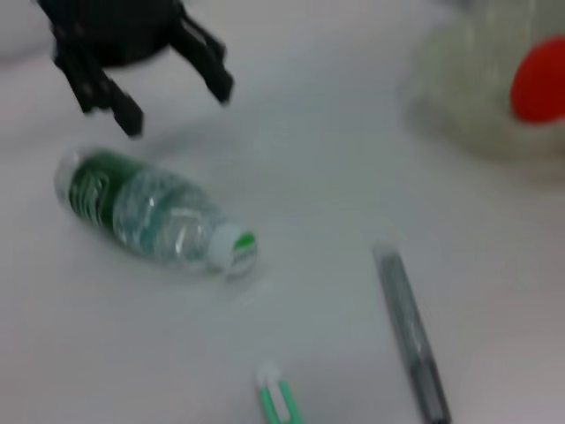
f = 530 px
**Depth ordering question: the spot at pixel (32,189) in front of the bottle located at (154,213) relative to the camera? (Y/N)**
N.

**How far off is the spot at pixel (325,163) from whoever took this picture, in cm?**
45.7 centimetres.

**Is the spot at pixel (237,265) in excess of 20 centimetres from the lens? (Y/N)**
Y.

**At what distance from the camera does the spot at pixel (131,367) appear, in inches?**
12.8 inches.

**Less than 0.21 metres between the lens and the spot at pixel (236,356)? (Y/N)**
N.

